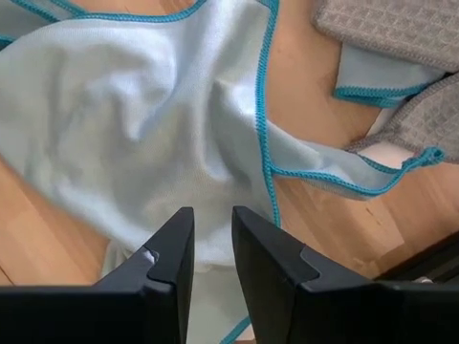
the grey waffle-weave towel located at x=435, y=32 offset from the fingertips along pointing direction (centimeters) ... 9.0
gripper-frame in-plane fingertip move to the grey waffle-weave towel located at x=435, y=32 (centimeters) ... right 12.4, up 6.7
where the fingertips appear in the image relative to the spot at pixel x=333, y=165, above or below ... below
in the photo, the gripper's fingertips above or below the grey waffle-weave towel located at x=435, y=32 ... below
